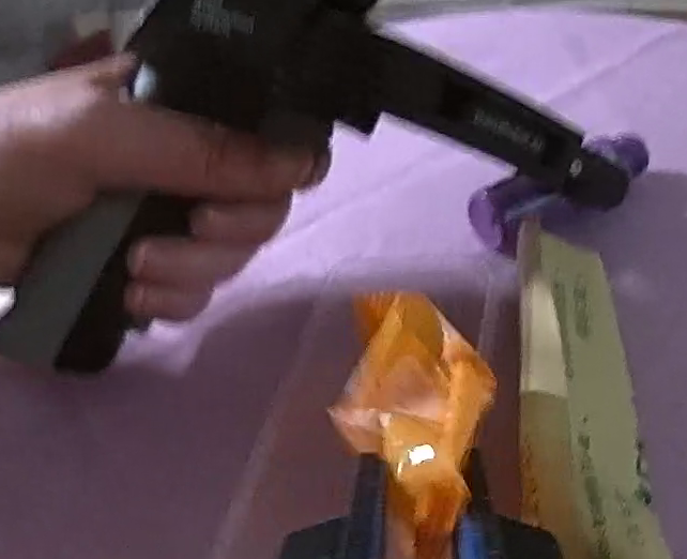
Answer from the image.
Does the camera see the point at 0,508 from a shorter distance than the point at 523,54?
yep
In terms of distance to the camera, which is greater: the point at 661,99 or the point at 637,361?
the point at 661,99
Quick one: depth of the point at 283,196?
192 millimeters
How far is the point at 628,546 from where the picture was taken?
118 millimeters
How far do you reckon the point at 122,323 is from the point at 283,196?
66 millimeters
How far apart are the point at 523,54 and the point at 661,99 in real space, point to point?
95 millimeters
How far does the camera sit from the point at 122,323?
202 millimeters
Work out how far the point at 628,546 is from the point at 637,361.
90 millimeters
